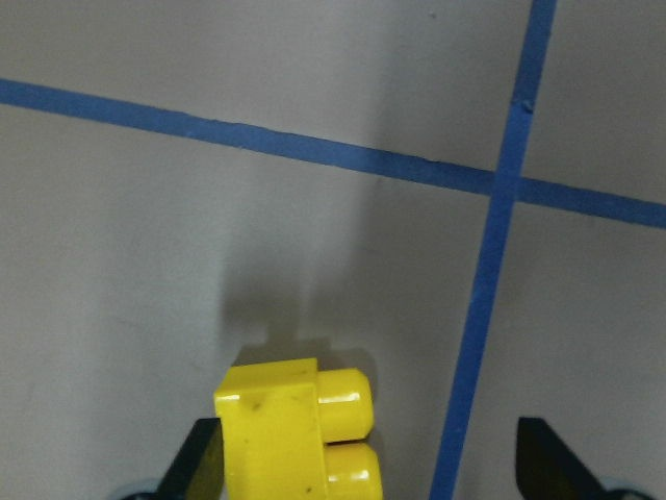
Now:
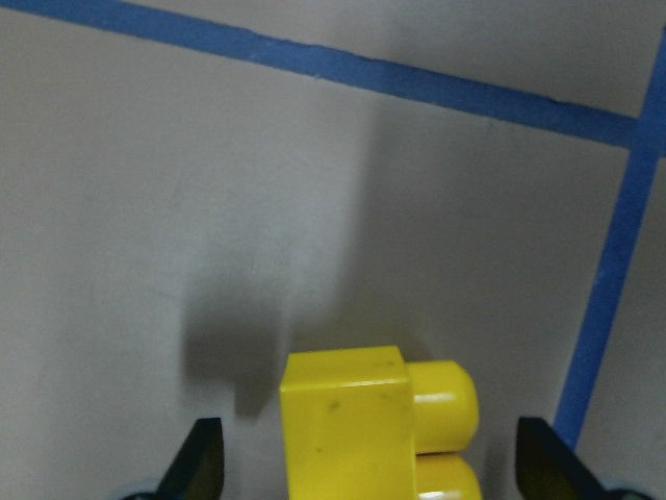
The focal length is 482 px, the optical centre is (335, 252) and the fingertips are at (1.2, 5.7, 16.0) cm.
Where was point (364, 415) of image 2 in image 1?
[280, 413]
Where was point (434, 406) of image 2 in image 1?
[338, 404]
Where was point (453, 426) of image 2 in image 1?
[353, 419]
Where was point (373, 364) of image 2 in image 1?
[290, 372]
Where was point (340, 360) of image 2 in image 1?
[266, 371]
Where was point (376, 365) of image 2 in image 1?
[292, 373]
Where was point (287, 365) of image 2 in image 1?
[225, 376]
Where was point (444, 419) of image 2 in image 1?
[347, 414]
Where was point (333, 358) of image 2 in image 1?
[261, 369]
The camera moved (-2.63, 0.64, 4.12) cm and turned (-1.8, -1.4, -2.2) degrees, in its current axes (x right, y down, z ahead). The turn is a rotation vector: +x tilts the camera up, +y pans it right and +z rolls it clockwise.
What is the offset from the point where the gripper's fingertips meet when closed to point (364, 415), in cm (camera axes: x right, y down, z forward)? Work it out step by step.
Match in image 1: (280, 413)
Lens distortion: small
With the camera's turn undone = (280, 413) rotated by (1.8, 1.4, 2.2) degrees = (287, 394)
Disparity in x = 287 - 364 = -77 px
Pixels from centre = 287 - 335 = -48 px
Depth = (focal length · move right - pixels from centre · move ahead) / disparity = (482 · (-2.63) - (-48) · 4.12) / (-77) = (-1267.66 - (-197.76)) / (-77) = -1069.9 / (-77) = 13.9 cm
Right of the camera = (x - centre x) · depth / focal length = (364 - 335) · 13.9 / 482 = 0.8 cm
Down from the camera = (y - centre y) · depth / focal length = (415 - 252) · 13.9 / 482 = 4.7 cm
Offset = (right, down, depth) - fingertips = (0.8, 4.7, 13.9) - (1.2, 5.7, 16.0) = (-0.4, -1.0, -2.1) cm
Between the fingers? maybe
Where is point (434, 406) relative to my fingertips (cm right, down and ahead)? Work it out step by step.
Match in image 1: (338, 404)
Lens distortion: small
With the camera's turn undone = (338, 404) rotated by (1.8, 1.4, 2.2) degrees = (344, 388)
Disparity in x = 344 - 434 = -90 px
Pixels from centre = 344 - 335 = 9 px
Depth = (focal length · move right - pixels from centre · move ahead) / disparity = (482 · (-2.63) - 9 · 4.12) / (-90) = (-1267.66 - 37.08) / (-90) = -1304.74 / (-90) = 14.5 cm
Right of the camera = (x - centre x) · depth / focal length = (434 - 335) · 14.5 / 482 = 3.0 cm
Down from the camera = (y - centre y) · depth / focal length = (406 - 252) · 14.5 / 482 = 4.6 cm
Offset = (right, down, depth) - fingertips = (3.0, 4.6, 14.5) - (1.2, 5.7, 16.0) = (1.8, -1.1, -1.5) cm
Between the fingers? maybe
